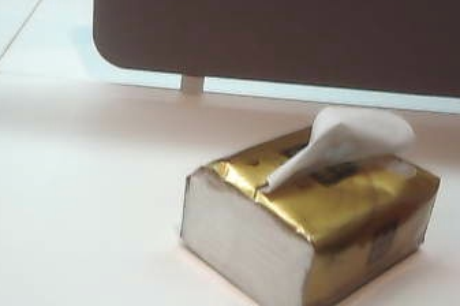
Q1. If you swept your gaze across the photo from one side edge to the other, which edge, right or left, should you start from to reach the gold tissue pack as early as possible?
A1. right

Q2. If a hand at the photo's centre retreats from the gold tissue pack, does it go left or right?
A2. left

